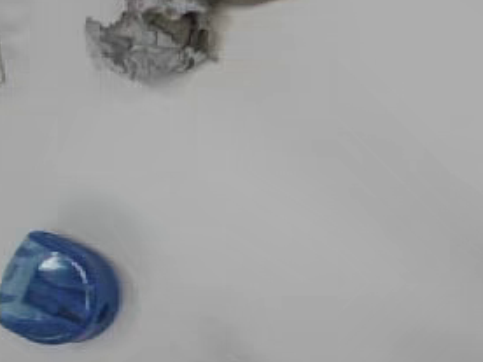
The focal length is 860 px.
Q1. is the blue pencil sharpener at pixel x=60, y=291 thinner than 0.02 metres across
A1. No

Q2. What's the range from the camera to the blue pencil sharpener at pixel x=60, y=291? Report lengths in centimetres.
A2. 30.4 centimetres

